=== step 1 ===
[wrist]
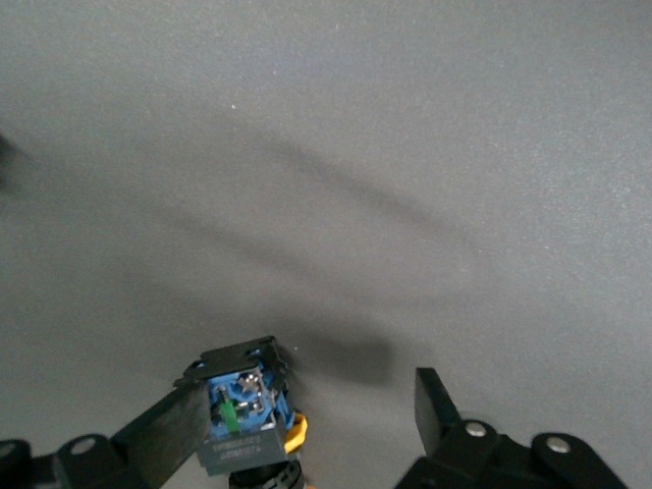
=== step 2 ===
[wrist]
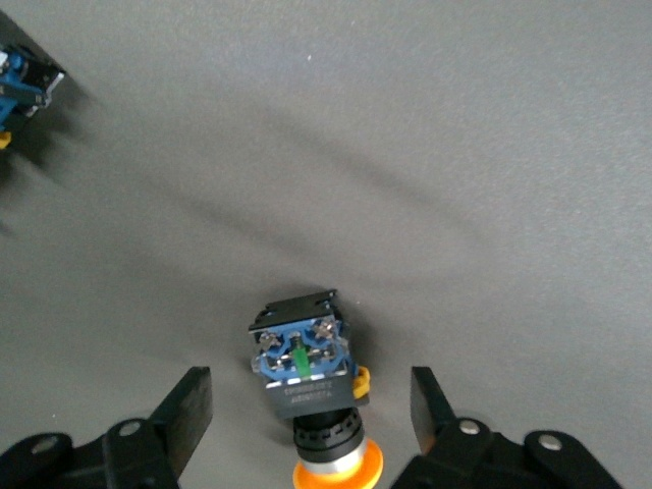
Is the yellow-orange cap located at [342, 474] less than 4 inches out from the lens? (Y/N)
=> N.
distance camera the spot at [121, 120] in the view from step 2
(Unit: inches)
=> About 6.2 inches.
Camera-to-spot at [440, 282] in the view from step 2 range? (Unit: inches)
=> About 6.5 inches.
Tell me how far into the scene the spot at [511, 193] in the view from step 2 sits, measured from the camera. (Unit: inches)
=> About 6.1 inches.
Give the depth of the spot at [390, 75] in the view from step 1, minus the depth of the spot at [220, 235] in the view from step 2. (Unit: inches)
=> -0.9 inches.
